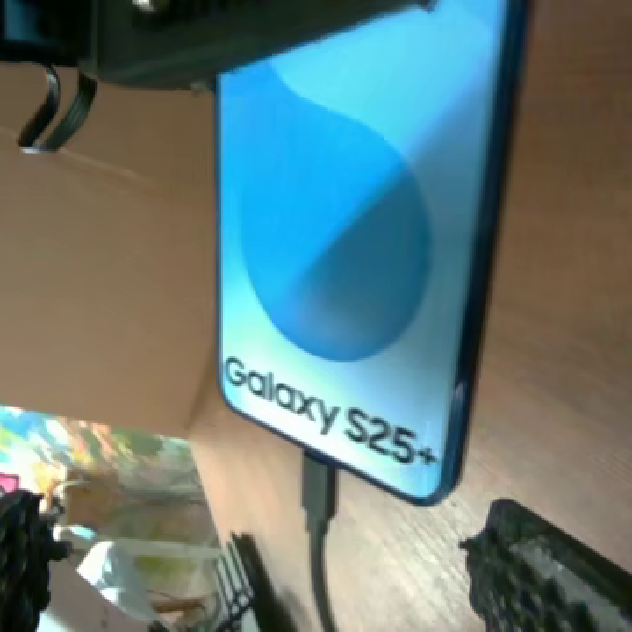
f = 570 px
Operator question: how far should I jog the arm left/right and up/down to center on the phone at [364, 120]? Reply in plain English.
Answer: To point right at the phone, I need to shift 2.0 cm to the right and 5.8 cm up.
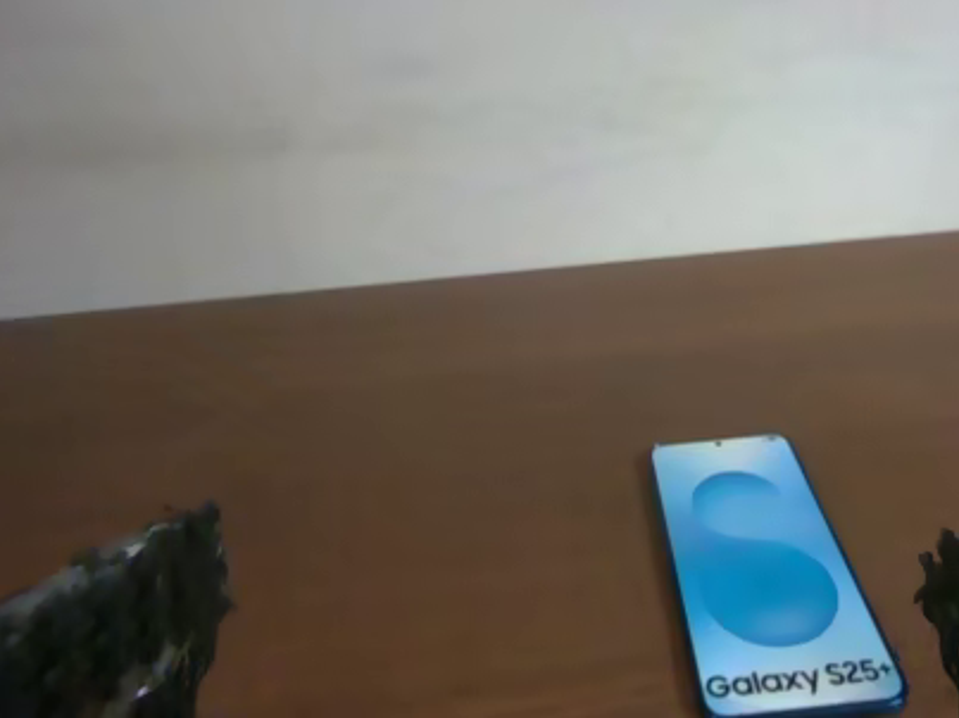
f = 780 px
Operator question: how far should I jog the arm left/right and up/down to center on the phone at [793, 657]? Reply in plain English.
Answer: To point right at the phone, I need to shift 7.8 cm to the right and 18.3 cm down.
